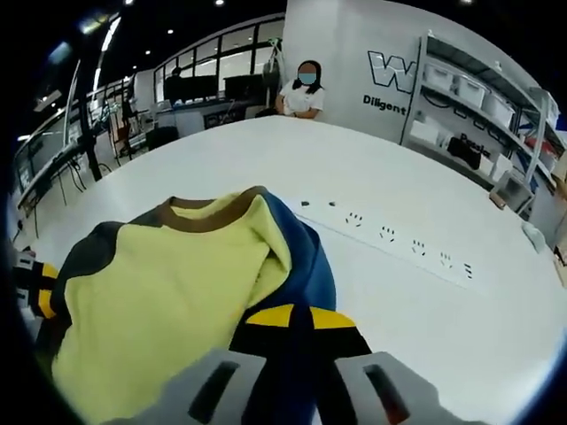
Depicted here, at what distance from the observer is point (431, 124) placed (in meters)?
1.228

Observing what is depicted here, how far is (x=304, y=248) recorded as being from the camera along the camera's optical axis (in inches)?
5.45

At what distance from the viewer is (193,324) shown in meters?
0.090

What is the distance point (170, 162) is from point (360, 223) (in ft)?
1.227

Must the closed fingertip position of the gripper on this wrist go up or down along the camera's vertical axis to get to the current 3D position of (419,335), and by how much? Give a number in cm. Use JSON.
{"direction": "down", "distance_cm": 3.5}

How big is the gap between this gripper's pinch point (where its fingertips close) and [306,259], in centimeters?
2.9

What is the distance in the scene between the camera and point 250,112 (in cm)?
187.3

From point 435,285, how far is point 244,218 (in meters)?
0.204

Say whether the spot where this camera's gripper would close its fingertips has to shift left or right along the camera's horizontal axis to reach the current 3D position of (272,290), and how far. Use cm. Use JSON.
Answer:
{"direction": "left", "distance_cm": 2.6}

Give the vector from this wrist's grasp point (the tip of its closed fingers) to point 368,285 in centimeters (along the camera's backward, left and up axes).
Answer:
(-1.6, -5.1, 0.2)

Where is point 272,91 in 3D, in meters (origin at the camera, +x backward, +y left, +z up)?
(-1.868, 0.263, 1.591)

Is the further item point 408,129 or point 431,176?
point 408,129

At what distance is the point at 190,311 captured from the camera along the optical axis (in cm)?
9.6

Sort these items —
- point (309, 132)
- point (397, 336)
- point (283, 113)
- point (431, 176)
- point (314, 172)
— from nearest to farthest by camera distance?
point (397, 336) → point (314, 172) → point (431, 176) → point (309, 132) → point (283, 113)

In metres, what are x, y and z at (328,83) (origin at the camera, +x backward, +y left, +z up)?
(-1.797, -0.415, 1.689)

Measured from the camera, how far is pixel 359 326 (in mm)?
115

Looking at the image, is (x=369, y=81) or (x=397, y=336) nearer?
(x=397, y=336)

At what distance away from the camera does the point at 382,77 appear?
149.8 centimetres

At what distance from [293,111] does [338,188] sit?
1590mm

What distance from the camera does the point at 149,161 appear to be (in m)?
0.325

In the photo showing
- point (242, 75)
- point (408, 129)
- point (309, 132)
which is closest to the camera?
point (309, 132)

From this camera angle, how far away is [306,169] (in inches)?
12.00

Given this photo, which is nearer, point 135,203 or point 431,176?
point 135,203

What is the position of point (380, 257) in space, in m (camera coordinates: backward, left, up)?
(-0.168, -0.085, -0.034)

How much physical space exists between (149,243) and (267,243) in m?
0.103

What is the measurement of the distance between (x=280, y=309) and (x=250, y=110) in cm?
228.4

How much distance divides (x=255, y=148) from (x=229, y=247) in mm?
298
